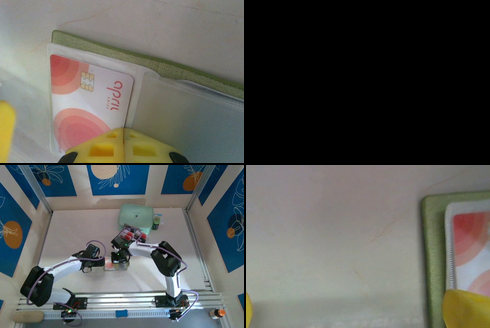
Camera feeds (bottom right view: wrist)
how much left or right till im lined up with the card at (482, 251)
Report lengths in millimetres.
84 right
How far forward is the card at (482, 251), measured from the fingertips along where the gripper points, in millimetres?
38
How far up or down in the gripper frame must the TCP shift to be aligned with the card at (482, 251), in millimetres?
2 up
